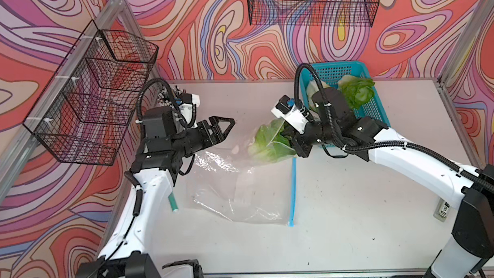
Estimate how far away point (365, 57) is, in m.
1.183
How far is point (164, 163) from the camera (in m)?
0.568
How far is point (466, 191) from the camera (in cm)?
45.7
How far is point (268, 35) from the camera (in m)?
1.109
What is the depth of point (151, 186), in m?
0.523
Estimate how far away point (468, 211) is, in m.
0.444
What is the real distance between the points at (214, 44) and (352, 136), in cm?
75.0
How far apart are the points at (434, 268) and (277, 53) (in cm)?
84.8
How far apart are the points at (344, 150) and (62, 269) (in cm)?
74.6
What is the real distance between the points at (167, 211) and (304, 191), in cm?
42.3
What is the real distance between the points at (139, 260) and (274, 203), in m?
0.520
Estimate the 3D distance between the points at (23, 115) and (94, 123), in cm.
17.5
